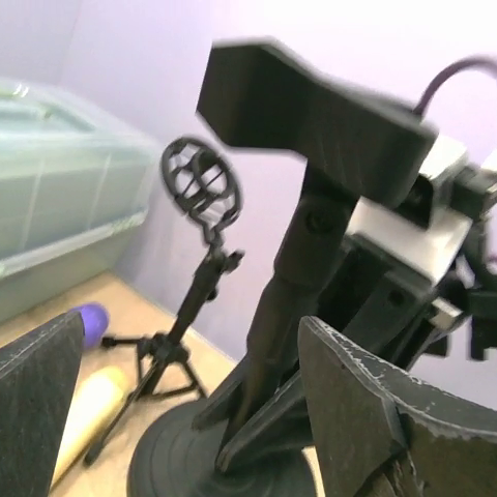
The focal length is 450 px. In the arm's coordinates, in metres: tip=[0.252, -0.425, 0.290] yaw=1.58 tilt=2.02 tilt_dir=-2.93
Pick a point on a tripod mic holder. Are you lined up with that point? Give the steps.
Tripod mic holder: at (201, 183)
Going straight down, the gripper lands at: (116, 476)
Gap right in the image ≈ 0.004 m
Gap up in the image ≈ 0.275 m
Image right, in the arm's axes = (cos(yaw), sin(yaw)) = (cos(1.58), sin(1.58)) = (-0.009, 1.000)
Image up, in the arm's axes = (-sin(yaw), cos(yaw)) = (-1.000, -0.009)
Move = gap right · image right + gap up · image up = 0.004 · (-0.009, 1.000) + 0.275 · (-1.000, -0.009) = (-0.275, 0.002) m
Goal = tip + move = (0.252, -0.425) + (-0.275, 0.002) = (-0.023, -0.423) m
Distance to move = √((-0.275)² + 0.002²) = 0.275 m
Lined up (within 0.02 m)? 0.275 ≥ 0.02, so no
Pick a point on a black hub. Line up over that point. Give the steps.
Black hub: at (177, 450)
Going straight down, the gripper lands at: (116, 476)
Gap right in the image ≈ 0.036 m
Gap up in the image ≈ 0.062 m
Image right, in the arm's axes = (cos(yaw), sin(yaw)) = (cos(1.58), sin(1.58)) = (-0.009, 1.000)
Image up, in the arm's axes = (-sin(yaw), cos(yaw)) = (-1.000, -0.009)
Move = gap right · image right + gap up · image up = 0.036 · (-0.009, 1.000) + 0.062 · (-1.000, -0.009) = (-0.062, 0.035) m
Goal = tip + move = (0.252, -0.425) + (-0.062, 0.035) = (0.190, -0.390) m
Distance to move = √((-0.062)² + 0.035²) = 0.071 m
Lined up already (within 0.02 m)? 0.071 ≥ 0.02, so no
